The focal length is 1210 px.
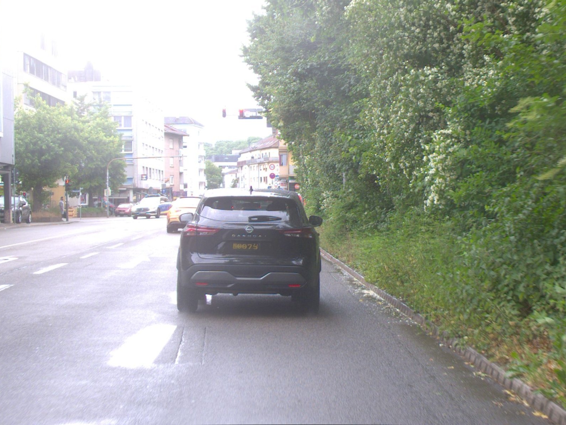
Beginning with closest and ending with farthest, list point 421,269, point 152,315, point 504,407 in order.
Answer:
point 504,407, point 152,315, point 421,269

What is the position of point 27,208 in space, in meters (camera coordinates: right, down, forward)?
(-14.78, -0.21, 70.19)

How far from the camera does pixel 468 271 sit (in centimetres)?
1160

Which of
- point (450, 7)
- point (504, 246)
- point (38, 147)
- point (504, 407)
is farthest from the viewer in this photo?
point (38, 147)

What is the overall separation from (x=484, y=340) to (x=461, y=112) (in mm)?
4775

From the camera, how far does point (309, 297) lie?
1500cm

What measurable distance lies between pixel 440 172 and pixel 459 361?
10.3 feet

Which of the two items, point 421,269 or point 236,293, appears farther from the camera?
point 421,269

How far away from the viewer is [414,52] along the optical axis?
15669mm

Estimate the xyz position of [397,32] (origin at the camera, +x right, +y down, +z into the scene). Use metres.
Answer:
(1.56, -2.44, 16.49)

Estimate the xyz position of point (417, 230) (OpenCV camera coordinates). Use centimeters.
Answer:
(219, 29, 1976)

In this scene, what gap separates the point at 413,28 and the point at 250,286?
14.3 feet

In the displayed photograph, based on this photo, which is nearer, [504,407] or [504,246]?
[504,407]

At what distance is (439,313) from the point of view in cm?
1340

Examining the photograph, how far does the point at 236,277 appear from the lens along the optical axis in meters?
14.4

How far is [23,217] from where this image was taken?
6814 cm

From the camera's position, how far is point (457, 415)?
28.3 feet

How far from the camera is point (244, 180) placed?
1447 centimetres

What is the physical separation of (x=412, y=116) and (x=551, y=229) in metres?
4.09

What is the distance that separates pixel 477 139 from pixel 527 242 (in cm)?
256

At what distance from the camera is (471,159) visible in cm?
1276

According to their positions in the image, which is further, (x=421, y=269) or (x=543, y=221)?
(x=421, y=269)

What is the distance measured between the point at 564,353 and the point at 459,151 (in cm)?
477
